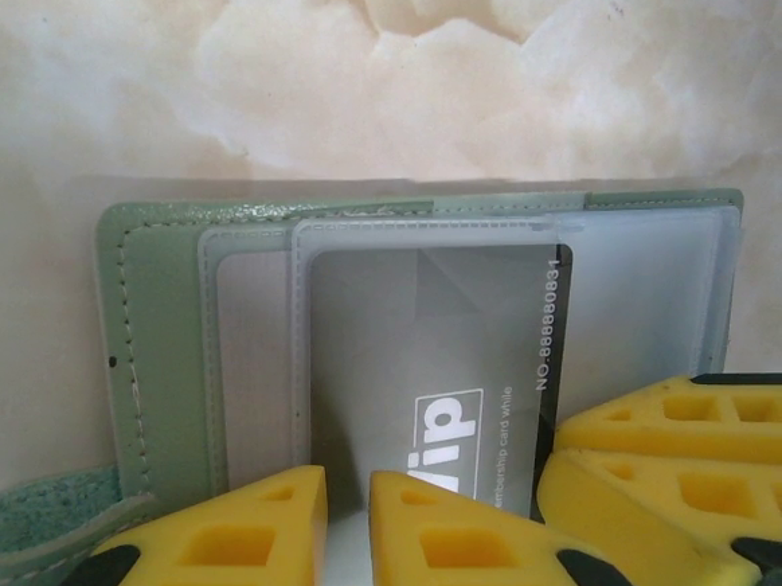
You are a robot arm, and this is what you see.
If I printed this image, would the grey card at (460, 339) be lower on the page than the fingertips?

No.

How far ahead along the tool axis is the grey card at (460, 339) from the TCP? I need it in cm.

Estimated 2 cm.

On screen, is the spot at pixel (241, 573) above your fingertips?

No.

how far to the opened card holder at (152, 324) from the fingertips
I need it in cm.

About 5 cm straight-line.

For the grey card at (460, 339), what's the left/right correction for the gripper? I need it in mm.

Something like 21 mm right.

